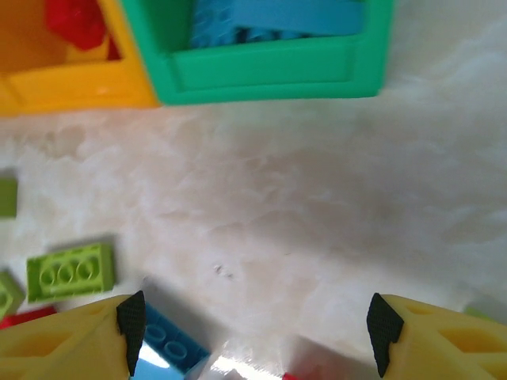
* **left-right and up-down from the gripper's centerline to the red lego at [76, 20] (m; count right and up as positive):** -0.123, 0.088
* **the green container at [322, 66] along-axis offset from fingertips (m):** 0.090
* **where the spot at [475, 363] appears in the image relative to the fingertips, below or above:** below
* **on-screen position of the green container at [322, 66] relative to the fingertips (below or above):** above
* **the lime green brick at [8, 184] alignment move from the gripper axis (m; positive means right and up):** -0.192, -0.026
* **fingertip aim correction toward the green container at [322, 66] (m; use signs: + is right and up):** 0.033, 0.062
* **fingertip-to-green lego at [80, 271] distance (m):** 0.163
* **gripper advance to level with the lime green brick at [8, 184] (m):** 0.153
